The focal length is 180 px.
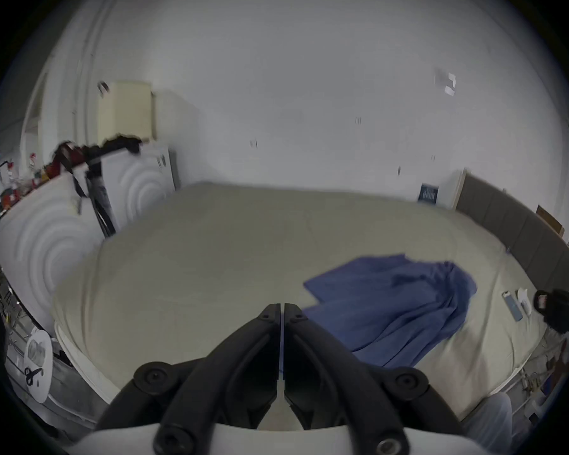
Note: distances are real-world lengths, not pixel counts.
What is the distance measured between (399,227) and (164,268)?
2.823ft

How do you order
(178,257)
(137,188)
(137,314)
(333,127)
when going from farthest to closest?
(333,127), (137,188), (178,257), (137,314)

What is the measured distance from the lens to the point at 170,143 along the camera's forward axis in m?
1.07

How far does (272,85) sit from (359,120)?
1.844 feet

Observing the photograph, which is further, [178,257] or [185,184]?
[185,184]

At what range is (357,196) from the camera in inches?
38.15

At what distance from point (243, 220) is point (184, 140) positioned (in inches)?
36.02

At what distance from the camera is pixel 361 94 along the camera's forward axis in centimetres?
82.1

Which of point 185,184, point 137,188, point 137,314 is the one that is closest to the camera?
point 137,314

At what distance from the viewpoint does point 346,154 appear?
3.326 feet

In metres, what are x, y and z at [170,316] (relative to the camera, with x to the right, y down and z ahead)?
(-0.243, 0.189, 0.300)

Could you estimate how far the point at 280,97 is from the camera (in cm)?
89.1

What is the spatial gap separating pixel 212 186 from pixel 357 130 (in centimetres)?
95.3

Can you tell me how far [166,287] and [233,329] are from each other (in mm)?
215

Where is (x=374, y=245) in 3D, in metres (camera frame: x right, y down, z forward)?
(0.298, 0.059, 0.542)

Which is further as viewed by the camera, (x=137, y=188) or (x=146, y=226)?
(x=137, y=188)

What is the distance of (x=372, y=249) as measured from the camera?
521 mm

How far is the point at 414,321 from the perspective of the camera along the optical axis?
0.941ft

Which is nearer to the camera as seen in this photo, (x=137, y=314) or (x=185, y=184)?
(x=137, y=314)

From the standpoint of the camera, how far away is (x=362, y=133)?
93.7cm

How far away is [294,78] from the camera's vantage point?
82.4 cm

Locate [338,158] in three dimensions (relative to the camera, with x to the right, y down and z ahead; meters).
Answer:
(0.336, -0.429, 1.032)

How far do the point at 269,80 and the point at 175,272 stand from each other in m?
1.11
